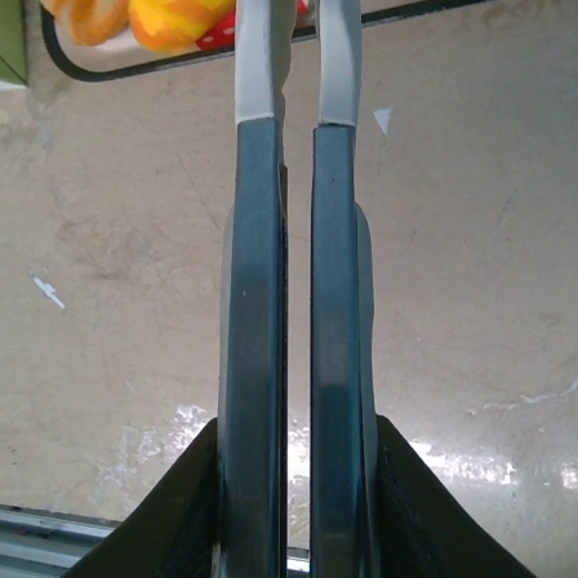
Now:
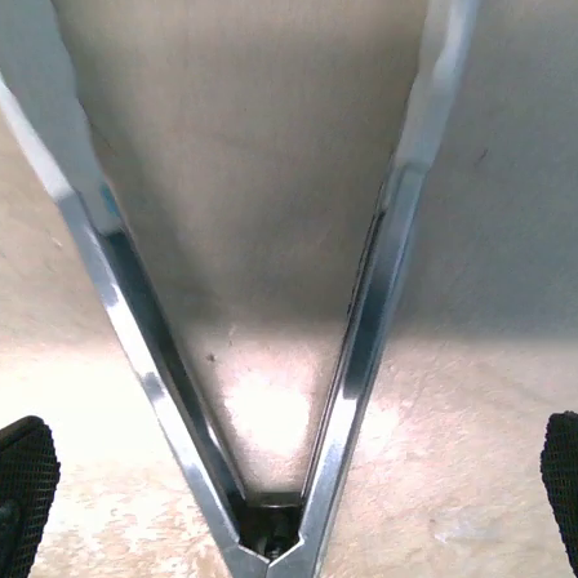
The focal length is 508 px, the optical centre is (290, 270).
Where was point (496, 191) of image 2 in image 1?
[423, 255]
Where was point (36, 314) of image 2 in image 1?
[193, 321]
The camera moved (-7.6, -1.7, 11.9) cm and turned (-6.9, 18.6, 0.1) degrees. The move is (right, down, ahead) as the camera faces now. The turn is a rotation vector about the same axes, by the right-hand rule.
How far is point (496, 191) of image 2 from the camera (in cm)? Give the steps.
Match in image 1: (423, 255)
Lens distortion: small
Without the rotation = (423, 255) rotated by (6.9, -18.6, -0.1) degrees = (255, 194)
Disparity in x = 255 - 496 = -241 px
Pixels from centre = 255 - 290 = -35 px
Depth = (focal length × move right - pixels from centre × move ahead) / disparity = (508 × (-7.6) - (-35) × 11.9) / (-241) = (-3860.8 - (-416.5)) / (-241) = -3444.3 / (-241) = 14.3 cm
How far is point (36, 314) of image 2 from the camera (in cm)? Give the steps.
Match in image 1: (193, 321)
Lens distortion: small
Without the rotation = (193, 321) rotated by (6.9, -18.6, -0.1) degrees = (5, 262)
Disparity in y = 262 - 314 = -52 px
Pixels from centre = 262 - 270 = -8 px
Depth = (focal length × move down - pixels from centre × move ahead) / disparity = (508 × (-1.7) - (-8) × 11.9) / (-52) = (-863.6 - (-95.2)) / (-52) = -768.4 / (-52) = 14.8 cm
